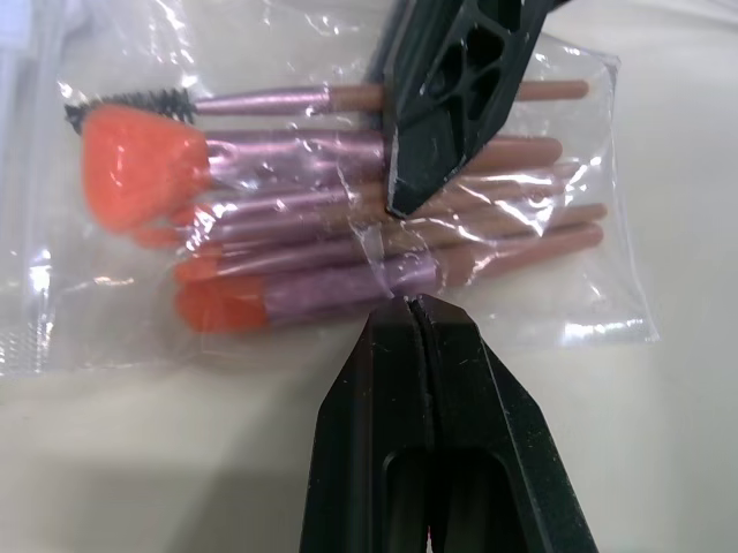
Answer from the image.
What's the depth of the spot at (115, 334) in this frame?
9.2 centimetres
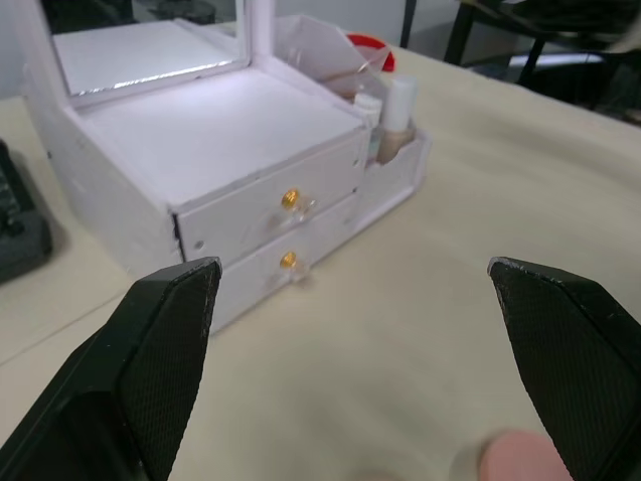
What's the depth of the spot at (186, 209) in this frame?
19.6 centimetres
